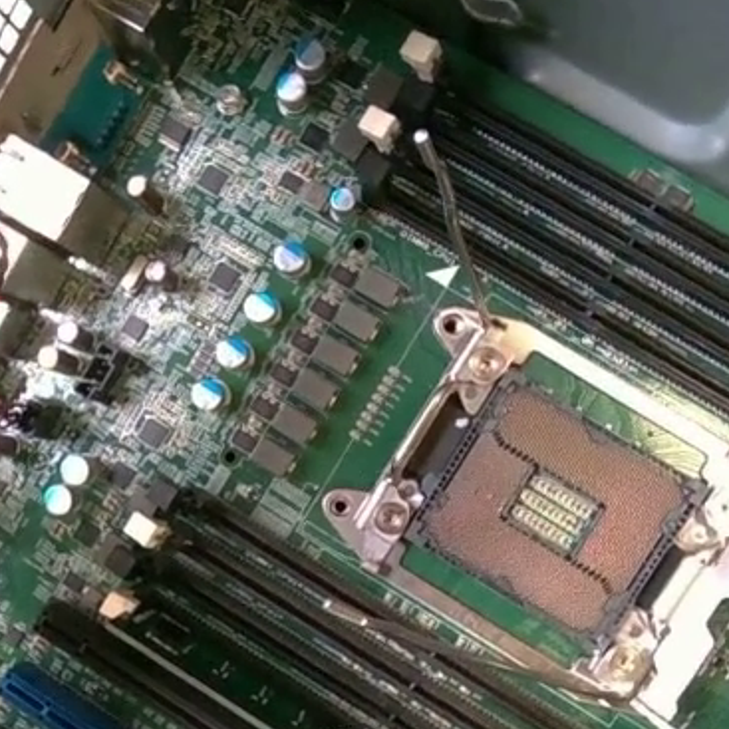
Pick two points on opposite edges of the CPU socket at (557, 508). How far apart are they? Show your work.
True span ≈ 8.6 cm
Edge pixels: (414, 423), (718, 603)
Span in the image = √((718 - 414)² + (603 - 423)²) = 353 px
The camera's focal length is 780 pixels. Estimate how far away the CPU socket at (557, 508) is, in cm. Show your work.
Distance from the camera = focal length × true span / span in the image = 780 × 8.6 / 353 = 19.0 cm
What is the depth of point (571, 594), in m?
0.202
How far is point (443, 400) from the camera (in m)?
0.205
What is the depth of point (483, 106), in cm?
19.9
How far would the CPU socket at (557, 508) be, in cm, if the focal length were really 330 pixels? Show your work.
Distance from the camera = focal length × true span / span in the image = 330 × 8.6 / 353 = 8.0 cm
